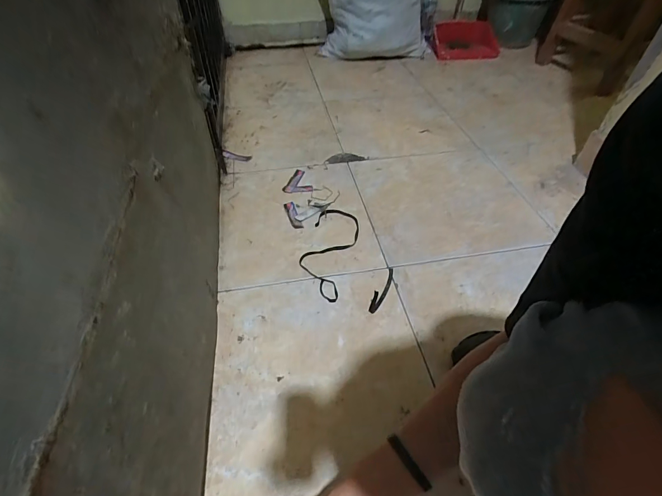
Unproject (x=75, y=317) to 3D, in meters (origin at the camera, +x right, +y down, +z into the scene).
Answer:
(-0.158, 0.043, 0.223)

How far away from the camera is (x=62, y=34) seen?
26.0 cm

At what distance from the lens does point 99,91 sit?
1.013 ft

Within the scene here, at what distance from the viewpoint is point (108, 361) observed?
0.255 meters

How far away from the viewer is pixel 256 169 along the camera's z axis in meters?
0.979

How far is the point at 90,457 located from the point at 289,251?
56.2 cm

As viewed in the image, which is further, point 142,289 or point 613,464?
point 142,289

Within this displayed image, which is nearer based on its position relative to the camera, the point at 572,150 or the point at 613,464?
the point at 613,464

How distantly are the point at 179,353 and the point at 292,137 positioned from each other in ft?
2.566

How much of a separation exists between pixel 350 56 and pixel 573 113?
3.039 ft

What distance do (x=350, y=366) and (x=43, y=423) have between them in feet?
1.482

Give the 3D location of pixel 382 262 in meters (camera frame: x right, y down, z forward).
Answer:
(0.107, 0.031, 0.753)

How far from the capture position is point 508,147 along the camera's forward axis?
1.108 metres

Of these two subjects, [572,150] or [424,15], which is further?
[424,15]

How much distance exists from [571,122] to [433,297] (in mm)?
1048

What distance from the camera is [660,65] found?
0.803m

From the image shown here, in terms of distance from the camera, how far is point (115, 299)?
28.1cm

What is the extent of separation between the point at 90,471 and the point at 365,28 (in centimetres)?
180.0

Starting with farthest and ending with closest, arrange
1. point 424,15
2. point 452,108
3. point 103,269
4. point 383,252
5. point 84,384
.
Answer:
point 424,15 > point 452,108 > point 383,252 > point 103,269 > point 84,384

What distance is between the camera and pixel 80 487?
21.5 centimetres

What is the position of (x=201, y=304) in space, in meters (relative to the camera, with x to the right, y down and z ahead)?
(-0.201, 0.087, 0.560)

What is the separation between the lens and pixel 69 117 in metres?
0.260

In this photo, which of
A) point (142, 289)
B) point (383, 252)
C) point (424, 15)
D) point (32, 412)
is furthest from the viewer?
point (424, 15)
